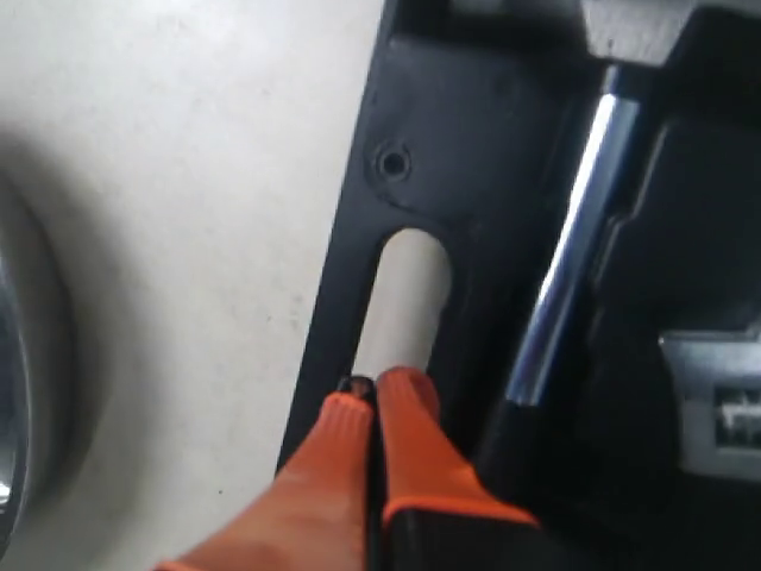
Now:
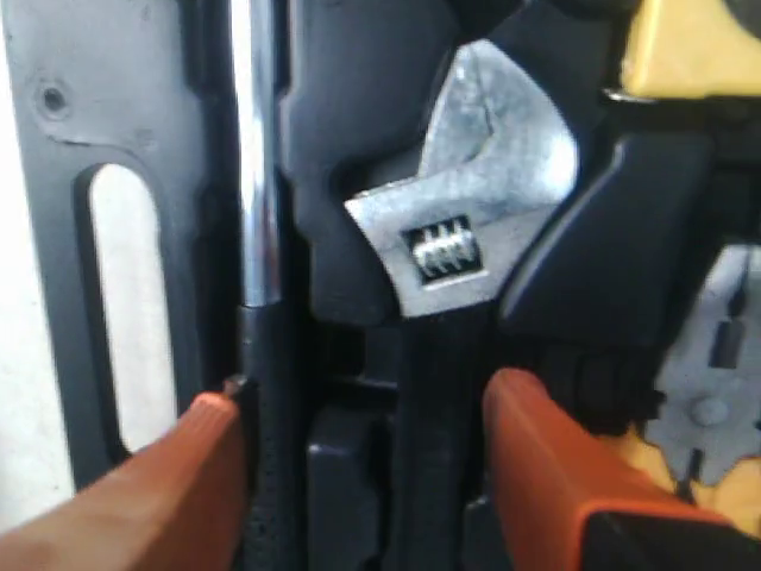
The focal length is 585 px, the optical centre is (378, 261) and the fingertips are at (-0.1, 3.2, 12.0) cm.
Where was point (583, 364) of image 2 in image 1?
out of view
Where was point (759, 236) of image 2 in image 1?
out of view
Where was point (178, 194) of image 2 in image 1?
[480, 276]
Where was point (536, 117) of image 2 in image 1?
out of view
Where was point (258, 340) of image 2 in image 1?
[504, 436]
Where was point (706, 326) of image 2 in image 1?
out of view
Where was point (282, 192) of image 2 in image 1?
[578, 303]
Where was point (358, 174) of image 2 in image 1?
[672, 313]
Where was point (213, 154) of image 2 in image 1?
[526, 250]
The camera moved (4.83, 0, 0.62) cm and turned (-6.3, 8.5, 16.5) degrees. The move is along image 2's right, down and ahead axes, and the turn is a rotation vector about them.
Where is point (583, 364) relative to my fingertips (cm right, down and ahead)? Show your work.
Same point in image 1: out of view, so can't triangulate
Depth ≈ 13.9 cm
Right of the camera = (x − centre x) × depth ÷ focal length = (583 − 378) × 13.9 ÷ 585 = 4.9 cm
Down from the camera = (y − centre y) × depth ÷ focal length = (364 − 261) × 13.9 ÷ 585 = 2.4 cm
From the fingertips = (right, down, depth) − fingertips = (4.9, 2.4, 13.9) − (-0.1, 3.2, 12.0) = (5.0, -0.8, 1.9) cm
Would the fingertips close on that exact spot? no
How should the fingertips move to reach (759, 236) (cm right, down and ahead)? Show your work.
Same point in image 1: out of view, so can't triangulate
Depth ≈ 11.6 cm
Right of the camera = (x − centre x) × depth ÷ focal length = (759 − 378) × 11.6 ÷ 585 = 7.6 cm
Down from the camera = (y − centre y) × depth ÷ focal length = (236 − 261) × 11.6 ÷ 585 = -0.5 cm
From the fingertips = (right, down, depth) − fingertips = (7.6, -0.5, 11.6) − (-0.1, 3.2, 12.0) = (7.7, -3.7, -0.4) cm
Would the fingertips close on that exact spot? no
